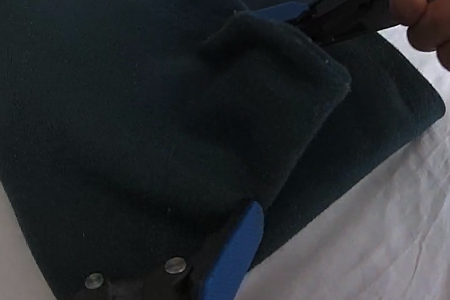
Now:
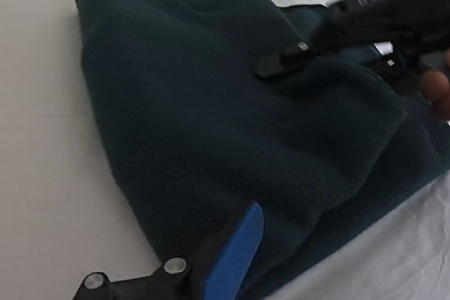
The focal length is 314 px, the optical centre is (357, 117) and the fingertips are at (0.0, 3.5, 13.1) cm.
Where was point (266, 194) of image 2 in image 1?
[150, 200]
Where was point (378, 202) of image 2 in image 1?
[327, 183]
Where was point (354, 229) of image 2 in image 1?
[293, 223]
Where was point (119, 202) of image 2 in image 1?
[12, 217]
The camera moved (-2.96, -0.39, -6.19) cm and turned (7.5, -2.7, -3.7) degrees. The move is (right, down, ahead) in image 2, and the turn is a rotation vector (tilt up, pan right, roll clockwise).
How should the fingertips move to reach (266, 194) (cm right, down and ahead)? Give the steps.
In image 1: (150, 200)
Lens distortion: too large to triangulate
Depth ~ 16.9 cm
Right of the camera ~ -5.2 cm
Down from the camera ~ 4.3 cm
Offset = (right, down, depth) - fingertips = (-5.2, 4.3, 16.9) - (0.0, 3.5, 13.1) = (-5.2, 0.8, 3.8) cm
Is that point where the fingertips would close? no
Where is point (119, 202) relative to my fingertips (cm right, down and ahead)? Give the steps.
In image 1: (12, 217)
Lens distortion: too large to triangulate
Depth ~ 13.8 cm
Right of the camera ~ -13.8 cm
Down from the camera ~ 4.9 cm
Offset = (right, down, depth) - fingertips = (-13.8, 4.9, 13.8) - (0.0, 3.5, 13.1) = (-13.8, 1.4, 0.7) cm
Is that point where the fingertips would close? no
